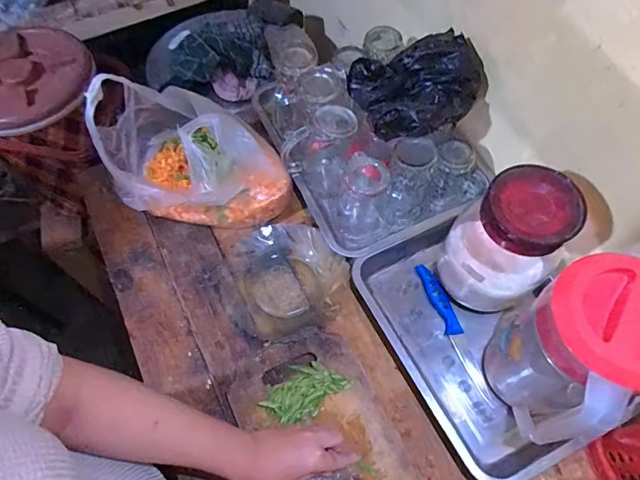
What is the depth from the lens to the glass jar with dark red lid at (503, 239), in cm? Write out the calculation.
Opposite edges: (568, 176), (453, 300)
Real span across the line of sight ≈ 21.8 cm
Span in the image = √((568 − 453)² + (300 − 176)²) = 169 px
Focal length ≈ 430 px
Distance from the camera = focal length × real span / span in the image = 430 × 21.8 / 169 = 55.5 cm
